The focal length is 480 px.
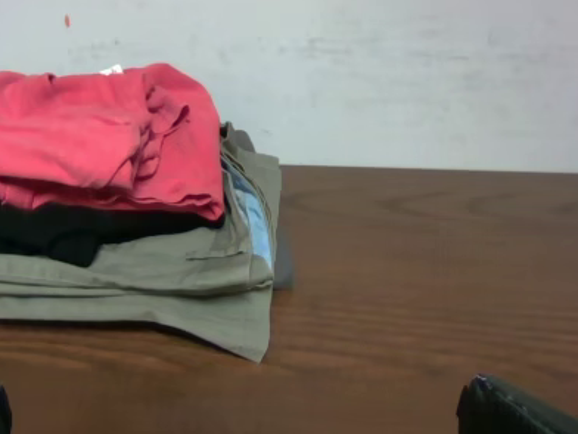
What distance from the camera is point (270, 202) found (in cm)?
42.8

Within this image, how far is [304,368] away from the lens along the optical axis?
32.3cm

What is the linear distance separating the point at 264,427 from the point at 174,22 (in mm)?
434

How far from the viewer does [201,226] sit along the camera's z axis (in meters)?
0.370

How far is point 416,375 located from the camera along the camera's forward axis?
1.075ft

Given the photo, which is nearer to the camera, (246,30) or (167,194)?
(167,194)

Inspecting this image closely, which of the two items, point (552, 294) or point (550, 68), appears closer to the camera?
point (552, 294)

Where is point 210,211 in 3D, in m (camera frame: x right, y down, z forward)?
(-0.061, -0.004, 0.359)

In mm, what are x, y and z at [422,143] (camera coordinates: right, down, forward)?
(164, -91, 623)

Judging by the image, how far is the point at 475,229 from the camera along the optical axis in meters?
0.512

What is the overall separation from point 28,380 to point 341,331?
0.218 metres

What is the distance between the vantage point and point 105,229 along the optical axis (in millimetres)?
334

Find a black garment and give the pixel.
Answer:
(42, 231)

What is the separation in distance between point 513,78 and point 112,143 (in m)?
0.480

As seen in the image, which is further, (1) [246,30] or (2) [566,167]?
(2) [566,167]

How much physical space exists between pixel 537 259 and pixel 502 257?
0.033m

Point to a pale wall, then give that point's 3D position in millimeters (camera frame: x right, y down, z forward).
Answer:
(426, 55), at (154, -183, 567)

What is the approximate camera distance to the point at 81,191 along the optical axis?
1.039 feet

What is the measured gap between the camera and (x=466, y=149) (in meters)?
0.632
